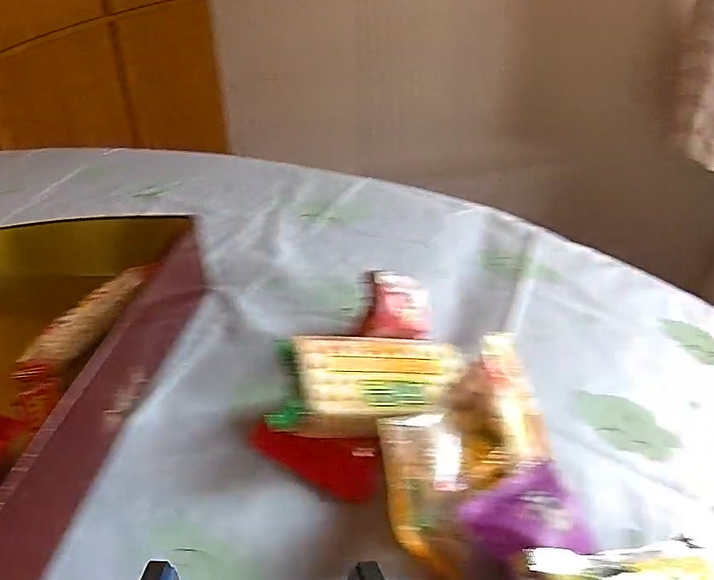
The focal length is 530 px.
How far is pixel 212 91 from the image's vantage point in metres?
1.454

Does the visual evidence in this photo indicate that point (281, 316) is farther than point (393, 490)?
Yes

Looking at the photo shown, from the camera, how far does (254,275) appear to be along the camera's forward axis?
35.9 centimetres

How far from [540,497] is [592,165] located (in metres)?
1.172

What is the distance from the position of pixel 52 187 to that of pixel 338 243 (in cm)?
37.8

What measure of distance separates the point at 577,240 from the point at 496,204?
0.748 feet

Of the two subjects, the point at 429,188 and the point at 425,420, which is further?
the point at 429,188

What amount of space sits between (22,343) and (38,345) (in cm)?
6.1

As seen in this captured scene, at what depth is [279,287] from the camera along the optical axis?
1.138ft

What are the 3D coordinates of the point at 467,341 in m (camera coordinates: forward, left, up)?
(0.315, -0.068, -0.029)

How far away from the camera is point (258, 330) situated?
1.023ft

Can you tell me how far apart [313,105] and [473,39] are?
492 mm

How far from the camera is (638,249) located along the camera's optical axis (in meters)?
1.216

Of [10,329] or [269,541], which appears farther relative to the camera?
[10,329]

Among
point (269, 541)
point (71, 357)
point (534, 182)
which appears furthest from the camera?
point (534, 182)

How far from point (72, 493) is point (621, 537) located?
26.3 cm

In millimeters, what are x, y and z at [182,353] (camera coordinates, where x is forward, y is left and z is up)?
(294, 102, -36)

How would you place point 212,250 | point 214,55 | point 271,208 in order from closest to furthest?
point 212,250, point 271,208, point 214,55

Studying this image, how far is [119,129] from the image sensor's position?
3.782 ft

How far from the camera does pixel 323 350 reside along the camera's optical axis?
24.9 cm

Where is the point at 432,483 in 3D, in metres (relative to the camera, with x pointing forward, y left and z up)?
(0.193, -0.031, -0.073)

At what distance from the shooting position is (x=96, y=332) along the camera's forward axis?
0.291m

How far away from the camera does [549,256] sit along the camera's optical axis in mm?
405
